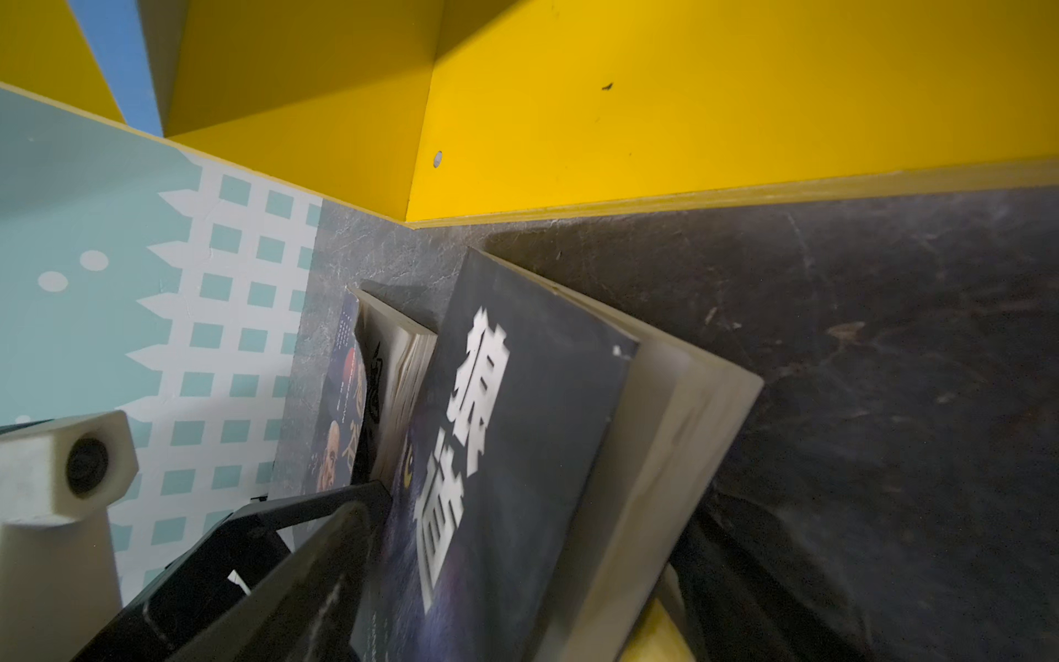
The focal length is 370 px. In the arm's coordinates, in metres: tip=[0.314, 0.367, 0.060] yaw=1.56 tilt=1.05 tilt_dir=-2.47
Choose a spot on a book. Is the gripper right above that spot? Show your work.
Book: pixel (513, 444)
Where the gripper would land: (516, 528)
Offset right in the image ≈ -0.001 m
Offset up in the image ≈ 0.019 m
Image right, in the arm's axes = (cos(yaw), sin(yaw)) = (cos(1.56), sin(1.56)) = (0.011, 1.000)
Image up, in the arm's axes = (-sin(yaw), cos(yaw)) = (-1.000, 0.011)
Move = offset right × image right + offset up × image up = -0.001 × (0.011, 1.000) + 0.019 × (-1.000, 0.011) = (-0.019, -0.001) m
New position = tip + move = (0.314, 0.367) + (-0.019, -0.001) = (0.295, 0.366) m
Distance to move = √((-0.019)² + (-0.001)²) = 0.019 m
Lined up (within 0.02 m)? 0.019 < 0.02, so yes
